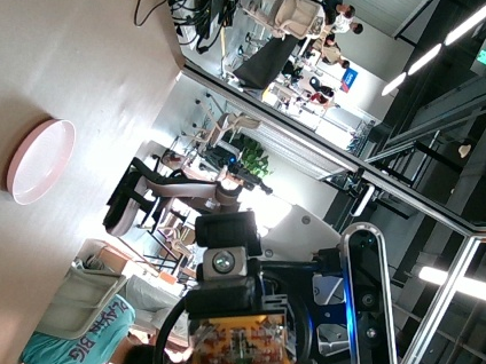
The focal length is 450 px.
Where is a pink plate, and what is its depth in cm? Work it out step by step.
Position in the image: (42, 155)
Opposite edges: (18, 203), (59, 121)
Size in the image = √((59 - 18)² + (203 - 121)²) = 92 px
Actual size ≈ 18.1 cm
Distance = focal length · actual size / size in the image = 450 · 18.1 / 92 = 88.5 cm
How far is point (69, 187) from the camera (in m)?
1.12
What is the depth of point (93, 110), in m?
1.02
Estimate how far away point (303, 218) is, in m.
0.33
